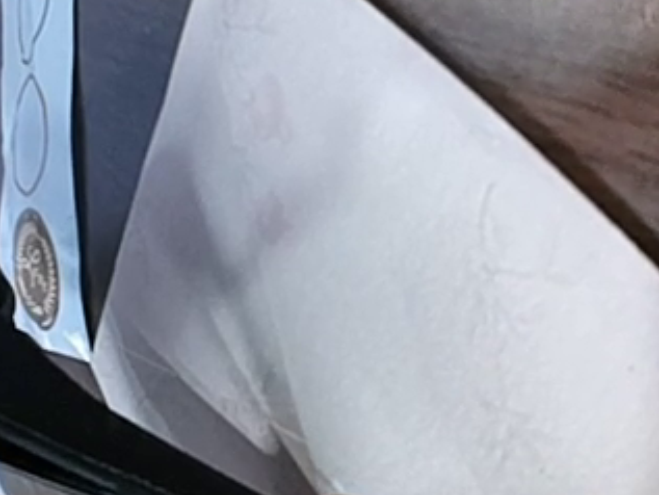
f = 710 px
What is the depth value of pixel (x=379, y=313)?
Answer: roughly 8.5 centimetres
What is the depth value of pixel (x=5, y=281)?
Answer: roughly 14.1 centimetres
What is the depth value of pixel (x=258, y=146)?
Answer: roughly 10.1 centimetres
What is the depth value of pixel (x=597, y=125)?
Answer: roughly 6.2 centimetres
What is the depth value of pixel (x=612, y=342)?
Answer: roughly 6.2 centimetres
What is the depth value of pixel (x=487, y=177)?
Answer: roughly 7.1 centimetres
